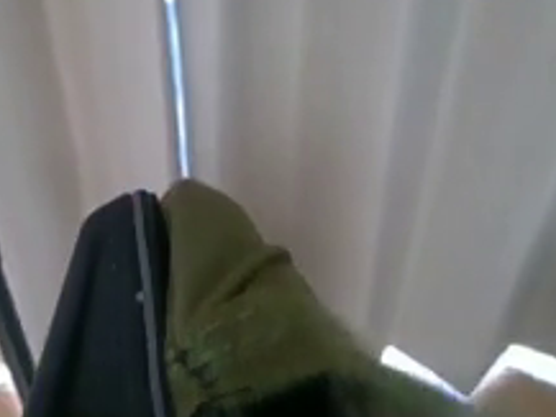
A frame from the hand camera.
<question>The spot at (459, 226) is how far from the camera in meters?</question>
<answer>Roughly 1.029 m.</answer>
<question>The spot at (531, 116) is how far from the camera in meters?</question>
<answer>Roughly 0.885 m.</answer>
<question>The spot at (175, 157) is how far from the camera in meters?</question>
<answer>Roughly 0.858 m.</answer>
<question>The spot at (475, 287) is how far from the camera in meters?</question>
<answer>Roughly 1.108 m.</answer>
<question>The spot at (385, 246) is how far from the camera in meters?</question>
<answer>Roughly 1.022 m.</answer>
